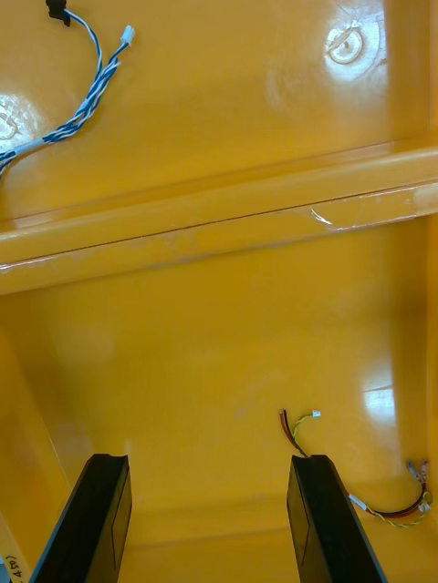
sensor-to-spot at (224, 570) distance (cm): 30
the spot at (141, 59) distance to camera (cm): 21
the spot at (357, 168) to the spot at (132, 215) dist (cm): 11
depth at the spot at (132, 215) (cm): 17
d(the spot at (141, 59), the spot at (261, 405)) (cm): 25
